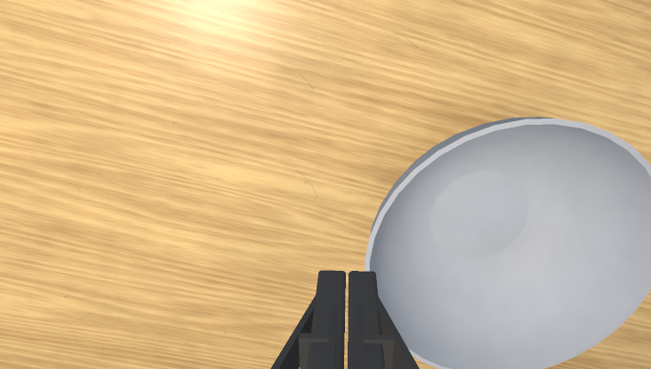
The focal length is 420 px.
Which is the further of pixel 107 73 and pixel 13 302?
pixel 13 302

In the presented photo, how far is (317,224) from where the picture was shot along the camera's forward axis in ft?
1.026

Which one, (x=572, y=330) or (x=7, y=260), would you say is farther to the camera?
(x=7, y=260)

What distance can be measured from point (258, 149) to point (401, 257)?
12.6 cm

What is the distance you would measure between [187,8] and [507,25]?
0.636 ft

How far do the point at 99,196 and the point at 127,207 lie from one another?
20mm

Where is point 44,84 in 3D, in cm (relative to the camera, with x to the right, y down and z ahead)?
(-17.8, -6.3, 27.6)

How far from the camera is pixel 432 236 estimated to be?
1.020 feet

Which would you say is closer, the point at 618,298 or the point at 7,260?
the point at 618,298

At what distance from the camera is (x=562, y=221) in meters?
0.294

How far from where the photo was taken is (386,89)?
0.274m

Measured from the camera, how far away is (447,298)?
312 mm

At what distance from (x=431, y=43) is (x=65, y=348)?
0.378m

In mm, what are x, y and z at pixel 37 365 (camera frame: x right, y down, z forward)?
(-249, 157, 370)

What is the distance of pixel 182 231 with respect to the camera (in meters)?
0.316

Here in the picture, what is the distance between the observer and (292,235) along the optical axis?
0.317 metres

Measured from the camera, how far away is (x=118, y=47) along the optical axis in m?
0.267
